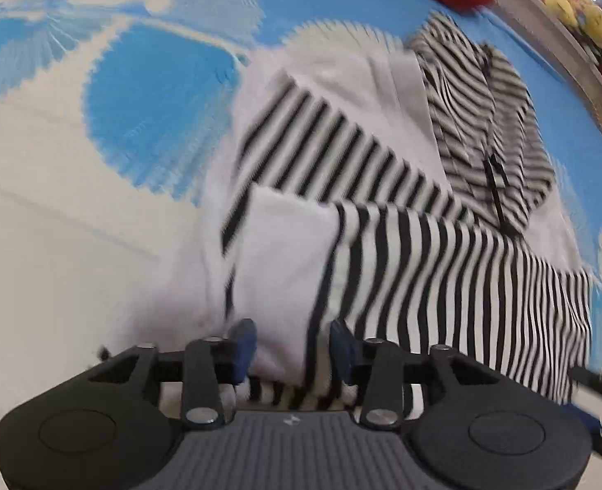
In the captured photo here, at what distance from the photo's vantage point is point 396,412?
2.38 inches

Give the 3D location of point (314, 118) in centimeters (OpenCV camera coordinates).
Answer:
(1.1, -9.8, 22.3)

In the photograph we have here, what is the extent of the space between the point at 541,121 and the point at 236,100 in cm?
54.1

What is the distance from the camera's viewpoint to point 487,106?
28.7cm

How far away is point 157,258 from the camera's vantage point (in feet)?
0.574

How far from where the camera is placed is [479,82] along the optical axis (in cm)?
28.6

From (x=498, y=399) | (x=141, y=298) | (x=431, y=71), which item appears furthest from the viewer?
(x=431, y=71)

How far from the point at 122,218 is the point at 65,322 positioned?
0.257 feet

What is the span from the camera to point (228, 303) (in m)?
0.171

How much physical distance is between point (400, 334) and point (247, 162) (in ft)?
0.502

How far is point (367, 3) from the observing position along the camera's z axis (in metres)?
0.333

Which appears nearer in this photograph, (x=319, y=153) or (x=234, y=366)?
(x=234, y=366)

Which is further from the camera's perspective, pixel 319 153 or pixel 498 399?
pixel 319 153

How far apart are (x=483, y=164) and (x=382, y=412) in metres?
0.291

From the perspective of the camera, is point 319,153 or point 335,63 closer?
point 319,153

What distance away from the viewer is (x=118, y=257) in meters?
0.168

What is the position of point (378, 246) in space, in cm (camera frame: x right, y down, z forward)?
(5.2, 0.1, 20.1)

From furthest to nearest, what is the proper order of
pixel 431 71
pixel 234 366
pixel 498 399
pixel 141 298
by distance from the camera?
pixel 431 71 > pixel 141 298 > pixel 234 366 > pixel 498 399

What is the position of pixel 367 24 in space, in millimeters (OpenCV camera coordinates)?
(86, -282, 311)

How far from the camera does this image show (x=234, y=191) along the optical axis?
0.192 meters

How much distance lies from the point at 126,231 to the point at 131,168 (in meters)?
0.046

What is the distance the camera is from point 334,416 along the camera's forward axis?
6.0cm

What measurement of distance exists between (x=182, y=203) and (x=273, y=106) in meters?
0.100
